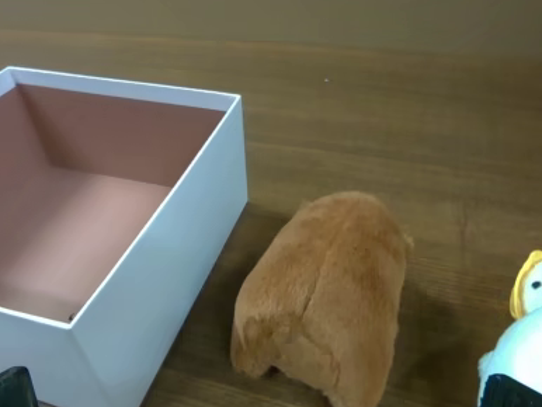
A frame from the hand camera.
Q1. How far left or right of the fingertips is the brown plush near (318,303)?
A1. My estimate is 2.2 centimetres right.

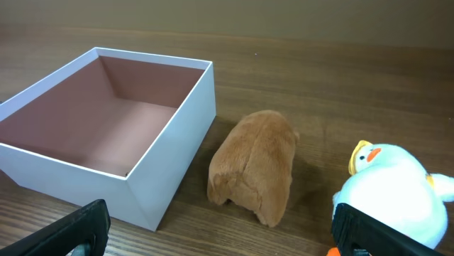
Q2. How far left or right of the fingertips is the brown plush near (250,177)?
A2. My estimate is 2.1 centimetres right.

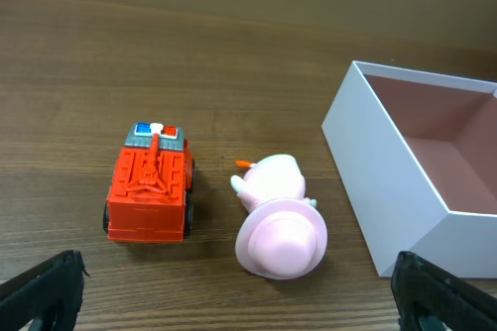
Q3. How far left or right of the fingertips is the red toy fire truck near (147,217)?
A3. My estimate is 5.8 centimetres left.

